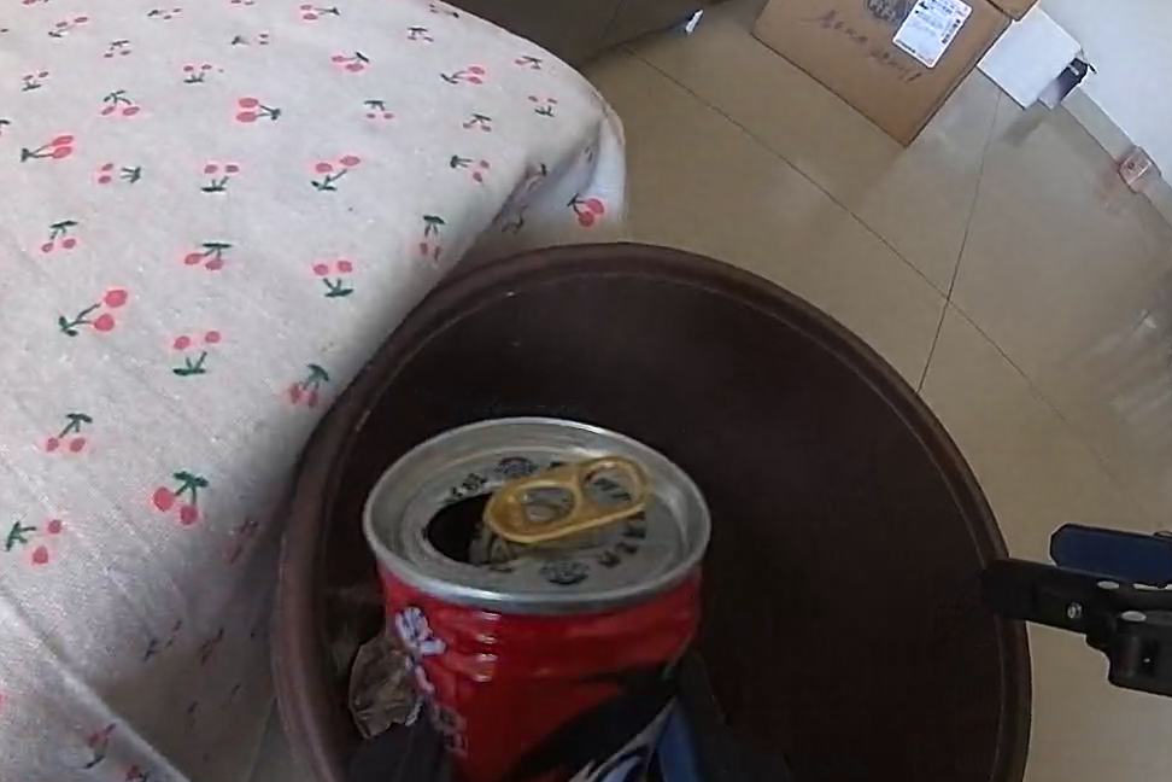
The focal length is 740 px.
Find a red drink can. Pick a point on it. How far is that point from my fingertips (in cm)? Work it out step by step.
Where the fingertips would meet: at (564, 683), depth ≈ 13.1 cm
Red drink can: at (540, 549), depth ≈ 9.8 cm
Ahead = object depth − fingertip depth = 9.8 − 13.1 = -3.3 cm
Right of the fingertips ≈ -0.3 cm
Down from the fingertips ≈ -2.7 cm
Straight-line distance = √(ahead² + right² + down²) = √((-3.3)² + (-0.3)² + (-2.7)²) = 4.3 cm
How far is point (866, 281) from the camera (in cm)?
79.8
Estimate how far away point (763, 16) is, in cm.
99.0
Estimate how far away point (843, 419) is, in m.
0.291
